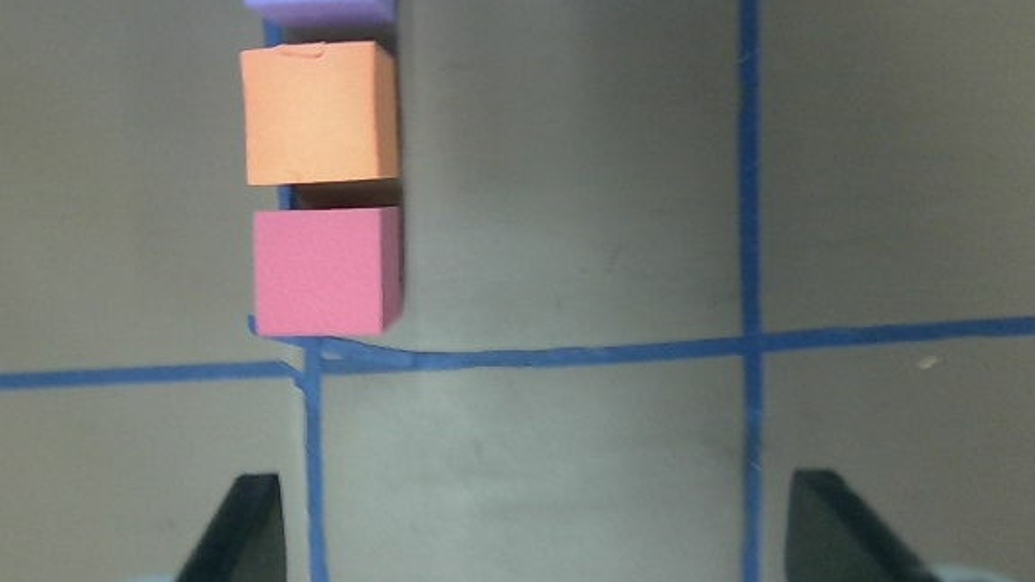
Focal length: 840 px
Input: How wide is the orange block from the gripper's point of view? Measure in cm.
Output: I'd say 7.3cm.
Input: What's the depth to the orange block? Measure in cm.
Output: It's roughly 37.9cm from the lens.
